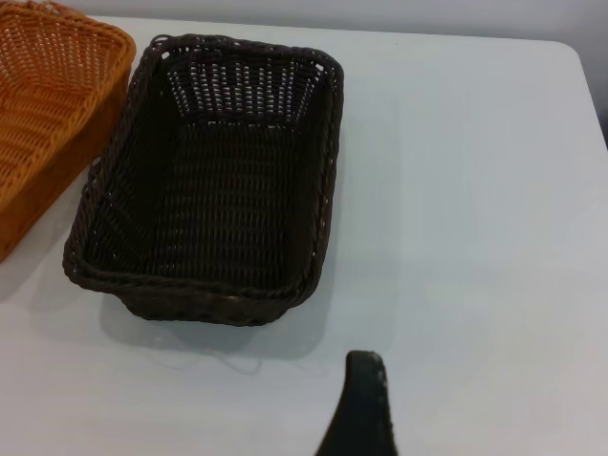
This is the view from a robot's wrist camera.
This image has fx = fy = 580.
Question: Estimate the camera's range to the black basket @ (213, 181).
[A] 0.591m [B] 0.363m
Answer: [A]

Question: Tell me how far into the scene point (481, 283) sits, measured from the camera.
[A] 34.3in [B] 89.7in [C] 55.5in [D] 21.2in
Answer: [D]

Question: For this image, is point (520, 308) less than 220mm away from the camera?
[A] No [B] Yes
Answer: [A]

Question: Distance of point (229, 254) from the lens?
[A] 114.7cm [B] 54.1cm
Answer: [B]

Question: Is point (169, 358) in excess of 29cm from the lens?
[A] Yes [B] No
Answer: [A]

